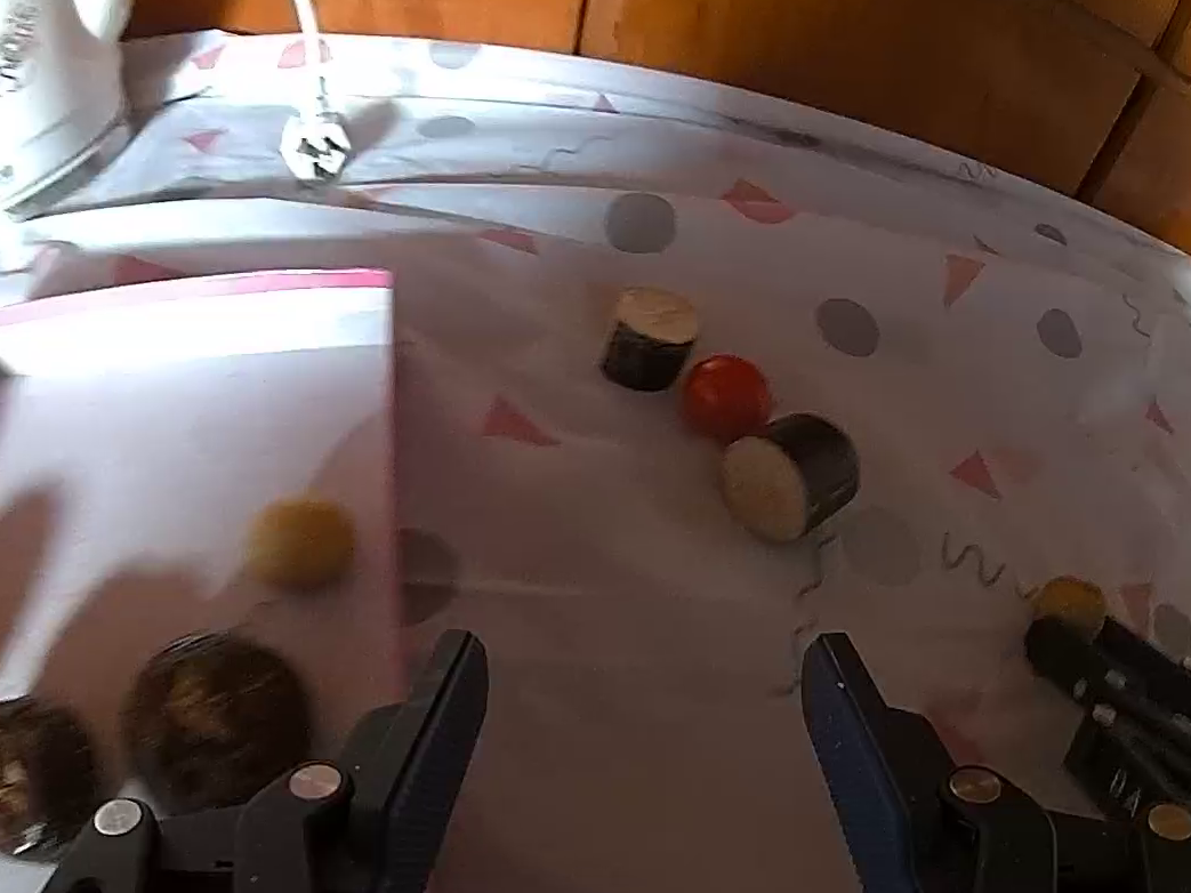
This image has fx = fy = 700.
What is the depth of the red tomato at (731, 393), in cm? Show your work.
Real size ≈ 3.0 cm
Endpoints: (684, 416), (764, 378)
Size in the image = √((764 − 684)² + (416 − 378)²) = 89 px
Depth = focal length × real size / size in the image = 700 × 3.0 / 89 = 23.6 cm
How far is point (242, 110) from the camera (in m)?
0.323
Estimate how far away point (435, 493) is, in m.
0.200
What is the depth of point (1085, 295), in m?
0.335
